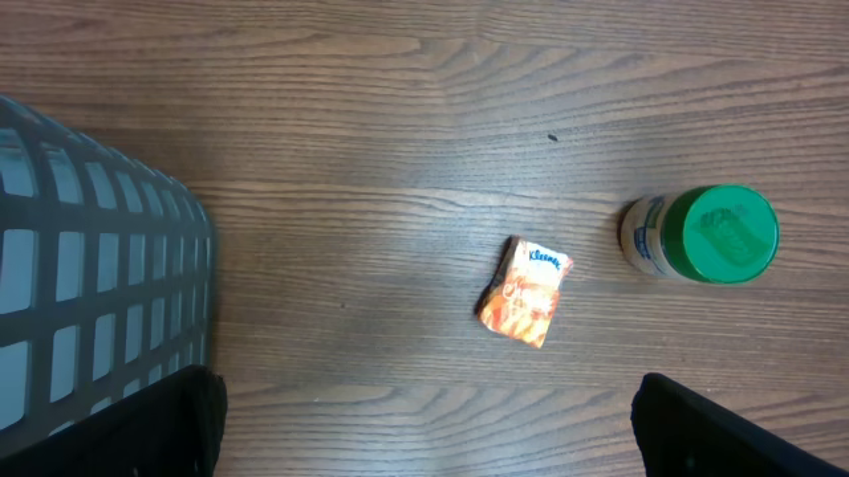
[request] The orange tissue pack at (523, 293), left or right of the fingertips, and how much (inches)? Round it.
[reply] right 3
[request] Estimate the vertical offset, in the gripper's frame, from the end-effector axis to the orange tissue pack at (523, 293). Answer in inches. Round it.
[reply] down 4
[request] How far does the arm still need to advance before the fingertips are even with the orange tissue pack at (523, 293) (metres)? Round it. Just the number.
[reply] 0.20
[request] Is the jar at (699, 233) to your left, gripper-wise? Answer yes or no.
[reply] No
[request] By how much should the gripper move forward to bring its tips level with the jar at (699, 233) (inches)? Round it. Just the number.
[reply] 7
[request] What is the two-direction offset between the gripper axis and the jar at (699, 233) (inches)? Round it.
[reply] right 7 / down 2
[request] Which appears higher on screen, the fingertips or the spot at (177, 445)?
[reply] The fingertips
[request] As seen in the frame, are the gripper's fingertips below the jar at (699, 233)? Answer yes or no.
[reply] Yes
